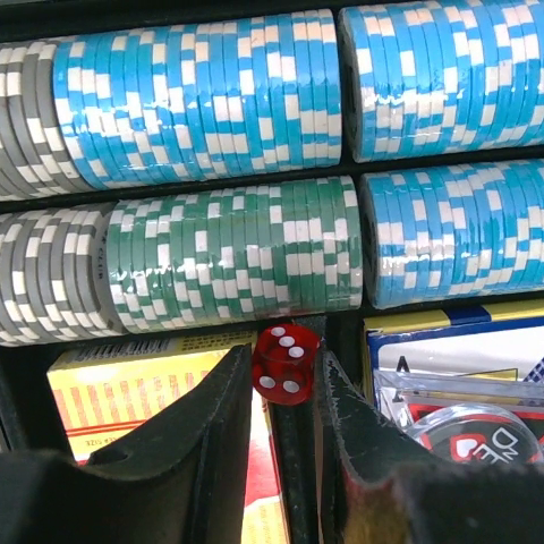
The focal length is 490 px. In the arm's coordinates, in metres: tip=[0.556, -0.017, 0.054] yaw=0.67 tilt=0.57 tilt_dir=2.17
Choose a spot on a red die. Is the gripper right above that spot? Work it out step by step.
Red die: pixel (286, 348)
Spot straight below the gripper: (282, 356)
Offset right in the image ≈ 0.001 m
Offset up in the image ≈ 0.002 m
Image right, in the arm's axes = (cos(yaw), sin(yaw)) = (cos(0.67), sin(0.67)) = (0.784, 0.621)
Image up, in the arm's axes = (-sin(yaw), cos(yaw)) = (-0.621, 0.784)
Move = offset right · image right + offset up · image up = 0.001 · (0.784, 0.621) + 0.002 · (-0.621, 0.784) = (0.000, 0.002) m
New position = tip + move = (0.556, -0.017) + (0.000, 0.002) = (0.556, -0.015) m
Length of the move = √(0.000² + 0.002²) = 0.002 m
Lined up (within 0.02 m)? 0.002 < 0.02, so yes
